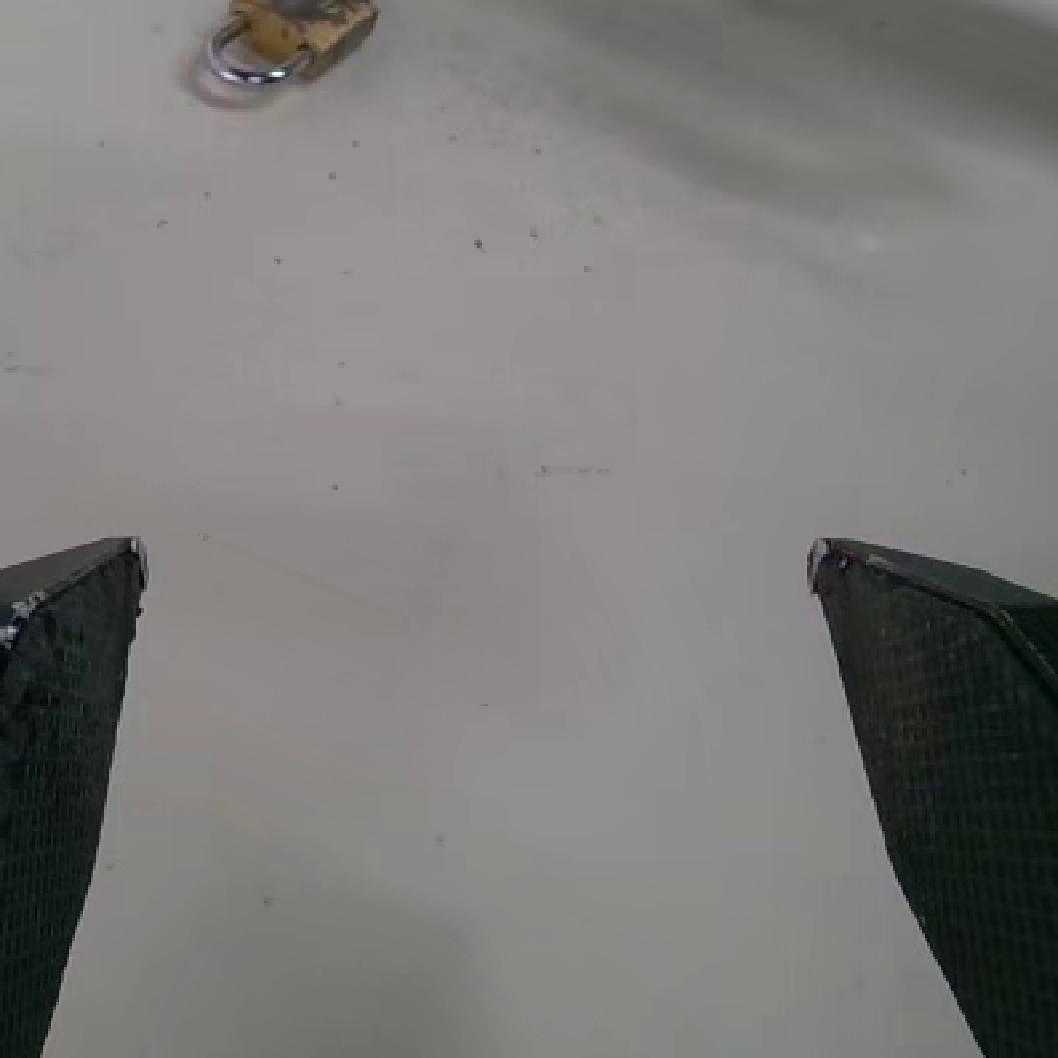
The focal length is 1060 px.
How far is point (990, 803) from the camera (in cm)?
7.4
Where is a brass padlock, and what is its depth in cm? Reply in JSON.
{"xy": [302, 17], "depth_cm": 21.9}
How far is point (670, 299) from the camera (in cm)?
20.0
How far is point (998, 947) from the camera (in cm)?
7.3
